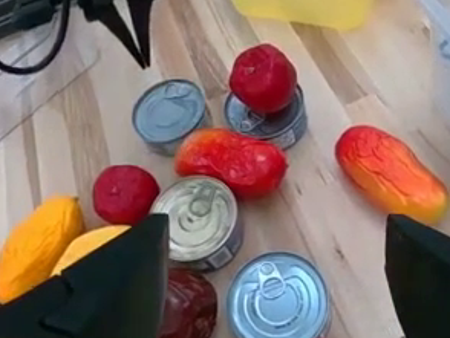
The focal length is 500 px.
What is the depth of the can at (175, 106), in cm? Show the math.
Physical size ~ 8.5 cm
Edges: (143, 139), (196, 86)
Apparent size = sqrt((196 - 143)**2 + (139 - 86)**2) = 75 px
Depth = focal length * physical size / apparent size = 500 * 8.5 / 75 = 56.7 cm
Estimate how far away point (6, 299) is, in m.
0.479
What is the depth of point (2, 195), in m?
0.592
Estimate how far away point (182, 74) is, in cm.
62.7
